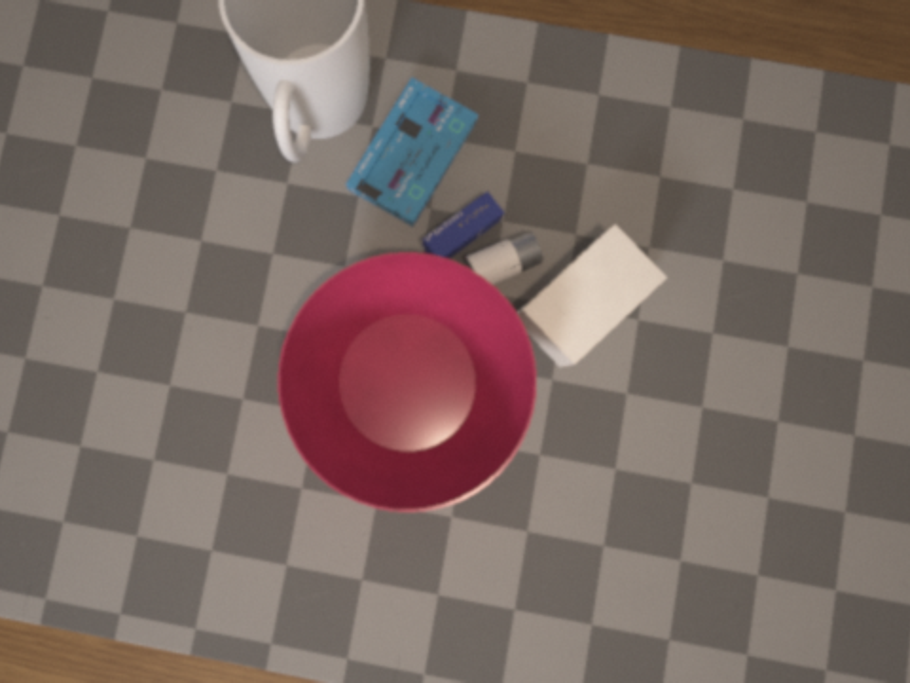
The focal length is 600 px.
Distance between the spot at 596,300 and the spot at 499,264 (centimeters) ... 7.0 cm
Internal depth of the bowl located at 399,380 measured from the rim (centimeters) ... 6.5 cm
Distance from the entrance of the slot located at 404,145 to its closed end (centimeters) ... 0.5 cm
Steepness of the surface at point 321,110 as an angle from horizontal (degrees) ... 87 deg
